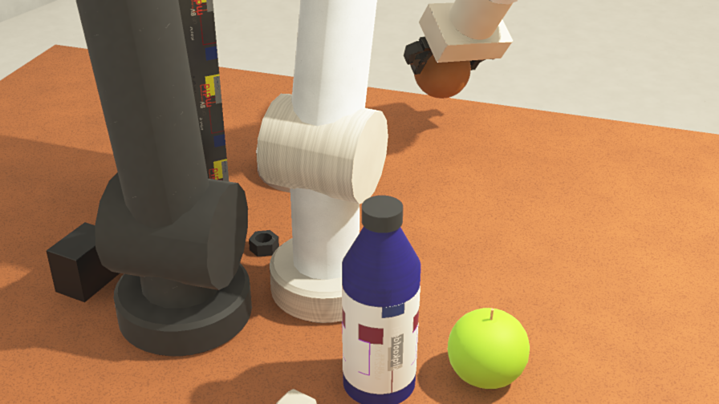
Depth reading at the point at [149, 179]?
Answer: 683 millimeters
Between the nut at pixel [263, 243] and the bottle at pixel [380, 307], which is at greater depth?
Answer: the nut
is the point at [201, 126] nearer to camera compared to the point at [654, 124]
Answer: yes
